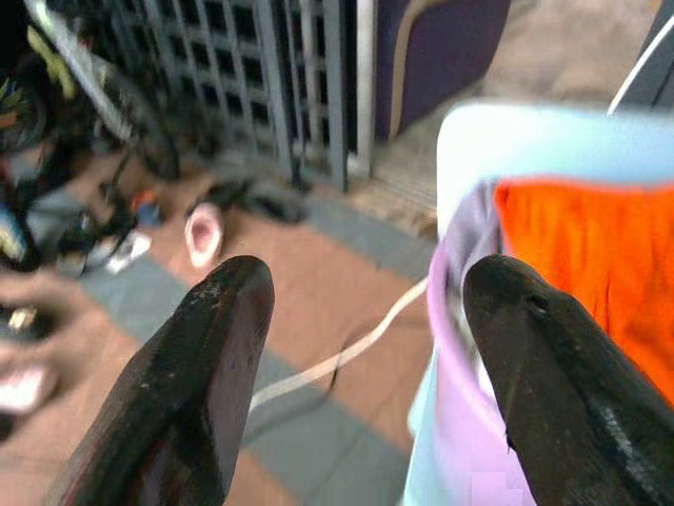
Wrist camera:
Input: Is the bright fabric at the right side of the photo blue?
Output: No, the bright fabric at the right side is orange.
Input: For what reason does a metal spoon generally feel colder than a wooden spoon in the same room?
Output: Metal conducts heat away from the hand more quickly than wood does.
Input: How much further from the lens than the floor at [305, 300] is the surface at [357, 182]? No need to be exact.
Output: 0.3 m
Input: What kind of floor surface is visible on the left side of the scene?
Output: A tiled floor in brown and grey.
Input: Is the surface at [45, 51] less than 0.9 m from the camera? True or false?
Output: false
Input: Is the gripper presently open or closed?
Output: It is open.
